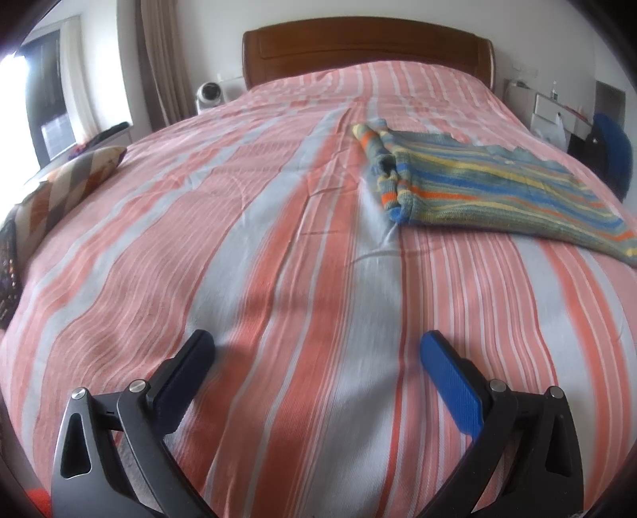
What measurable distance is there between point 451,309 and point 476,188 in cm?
14.0

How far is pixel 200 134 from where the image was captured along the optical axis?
1.370 ft

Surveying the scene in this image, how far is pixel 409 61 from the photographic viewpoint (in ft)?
3.590

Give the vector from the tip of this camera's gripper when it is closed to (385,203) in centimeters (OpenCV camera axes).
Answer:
(4.5, -7.4, 2.7)

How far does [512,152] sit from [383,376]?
432 millimetres

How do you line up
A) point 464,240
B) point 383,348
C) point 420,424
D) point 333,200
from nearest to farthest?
point 420,424 < point 383,348 < point 464,240 < point 333,200

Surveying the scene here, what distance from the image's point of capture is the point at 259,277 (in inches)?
4.64

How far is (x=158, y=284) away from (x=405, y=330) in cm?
13.0

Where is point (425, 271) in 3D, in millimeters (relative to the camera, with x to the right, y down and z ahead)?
(54, 5, 117)

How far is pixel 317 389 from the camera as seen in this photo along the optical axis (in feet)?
0.260

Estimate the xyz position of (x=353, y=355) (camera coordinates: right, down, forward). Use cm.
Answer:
(1.3, 3.6, 8.8)

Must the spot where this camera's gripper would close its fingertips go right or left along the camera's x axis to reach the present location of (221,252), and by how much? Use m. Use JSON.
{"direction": "left", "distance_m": 0.056}

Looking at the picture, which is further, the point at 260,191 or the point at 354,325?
the point at 260,191

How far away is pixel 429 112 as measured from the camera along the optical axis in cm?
52.1

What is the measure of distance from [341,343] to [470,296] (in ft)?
0.224

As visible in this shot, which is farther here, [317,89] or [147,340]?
[317,89]

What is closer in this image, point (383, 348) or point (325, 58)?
point (383, 348)

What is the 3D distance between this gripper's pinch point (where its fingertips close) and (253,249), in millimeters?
55

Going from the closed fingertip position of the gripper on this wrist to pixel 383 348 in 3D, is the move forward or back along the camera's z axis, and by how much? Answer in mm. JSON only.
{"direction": "back", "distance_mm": 42}

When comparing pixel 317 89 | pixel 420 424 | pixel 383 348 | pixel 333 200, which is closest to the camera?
pixel 420 424

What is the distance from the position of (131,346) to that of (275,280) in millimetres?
84

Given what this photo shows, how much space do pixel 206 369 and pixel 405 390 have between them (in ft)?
0.250

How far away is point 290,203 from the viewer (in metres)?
0.168

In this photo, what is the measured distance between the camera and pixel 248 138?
317mm

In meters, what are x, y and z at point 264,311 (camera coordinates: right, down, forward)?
(-0.024, 0.022, 0.104)

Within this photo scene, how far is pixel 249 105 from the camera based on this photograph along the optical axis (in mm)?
698

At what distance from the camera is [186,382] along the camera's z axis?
68mm
